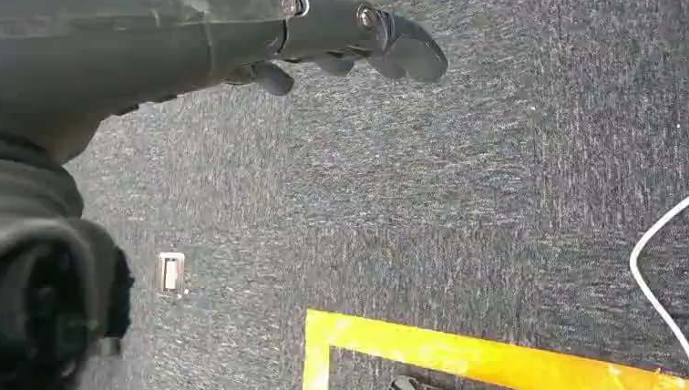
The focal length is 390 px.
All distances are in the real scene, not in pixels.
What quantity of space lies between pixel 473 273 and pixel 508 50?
277mm

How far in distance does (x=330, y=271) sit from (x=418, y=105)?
284mm

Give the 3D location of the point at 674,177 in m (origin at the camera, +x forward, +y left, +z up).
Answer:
(0.373, -0.324, 0.018)

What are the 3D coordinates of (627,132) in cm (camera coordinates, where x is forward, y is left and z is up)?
(39.9, -29.5, 6.5)

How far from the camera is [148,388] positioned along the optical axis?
92.8 centimetres

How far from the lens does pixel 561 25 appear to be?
17.57 inches

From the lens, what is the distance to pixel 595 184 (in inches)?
16.10

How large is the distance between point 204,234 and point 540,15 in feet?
2.334

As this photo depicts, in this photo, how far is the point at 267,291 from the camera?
70.3cm

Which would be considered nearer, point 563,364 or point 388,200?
point 563,364

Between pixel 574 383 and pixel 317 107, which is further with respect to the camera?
pixel 317 107

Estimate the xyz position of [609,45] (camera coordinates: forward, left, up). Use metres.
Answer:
(0.417, -0.287, 0.163)

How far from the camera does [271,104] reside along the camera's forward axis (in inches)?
28.49

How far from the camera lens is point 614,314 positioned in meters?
0.386

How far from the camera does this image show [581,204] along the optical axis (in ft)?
1.358

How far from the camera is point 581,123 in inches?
16.65

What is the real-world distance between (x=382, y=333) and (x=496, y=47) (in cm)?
40.8

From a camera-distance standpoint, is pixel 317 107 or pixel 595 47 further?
pixel 317 107

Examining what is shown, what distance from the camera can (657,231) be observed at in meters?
0.375

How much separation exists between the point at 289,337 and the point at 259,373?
4.31 inches

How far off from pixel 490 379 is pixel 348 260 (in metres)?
0.248
